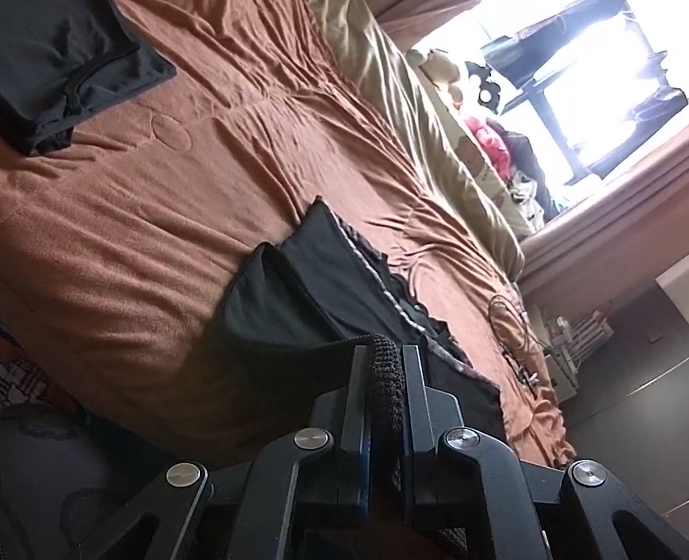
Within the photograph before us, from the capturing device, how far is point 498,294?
3.629ft

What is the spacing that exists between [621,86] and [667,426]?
1.819 metres

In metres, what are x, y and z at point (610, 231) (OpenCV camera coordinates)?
(1.295, -0.217, 1.698)

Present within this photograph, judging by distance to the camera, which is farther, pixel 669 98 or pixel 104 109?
pixel 669 98

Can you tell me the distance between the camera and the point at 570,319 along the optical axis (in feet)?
6.466

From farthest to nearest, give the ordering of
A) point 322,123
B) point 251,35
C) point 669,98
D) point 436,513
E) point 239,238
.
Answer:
point 669,98, point 322,123, point 251,35, point 239,238, point 436,513

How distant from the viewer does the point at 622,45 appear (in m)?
1.614

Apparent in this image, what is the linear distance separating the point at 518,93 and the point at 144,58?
210.5 cm

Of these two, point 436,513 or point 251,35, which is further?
point 251,35

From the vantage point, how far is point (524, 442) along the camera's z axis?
28.08 inches

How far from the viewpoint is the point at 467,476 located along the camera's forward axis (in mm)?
67

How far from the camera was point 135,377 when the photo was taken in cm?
23.4

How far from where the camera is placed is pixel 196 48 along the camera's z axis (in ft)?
1.711

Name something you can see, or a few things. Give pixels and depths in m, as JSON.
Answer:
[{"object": "bed", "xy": [164, 200], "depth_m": 0.332}, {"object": "rust-brown bedspread", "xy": [124, 213], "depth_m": 0.281}]

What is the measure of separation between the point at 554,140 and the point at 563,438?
5.562 ft

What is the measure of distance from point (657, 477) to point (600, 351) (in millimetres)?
812

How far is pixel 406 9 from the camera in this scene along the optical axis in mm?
1342

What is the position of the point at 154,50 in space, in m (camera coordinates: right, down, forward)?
(-0.239, -0.271, 0.405)
